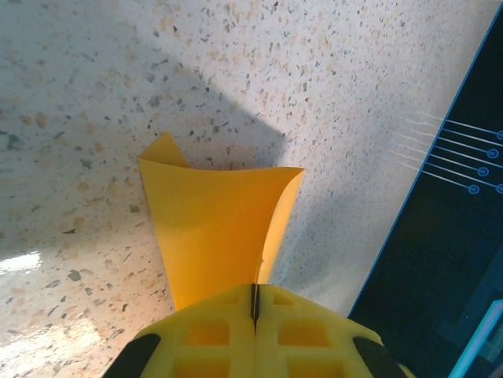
> hmm, the orange-yellow paper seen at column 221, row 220... left of my hand or right?
left
> Project the fingertip-to-orange-yellow paper vector onto the approach axis: how long is it? No need to be exact.
about 3 cm
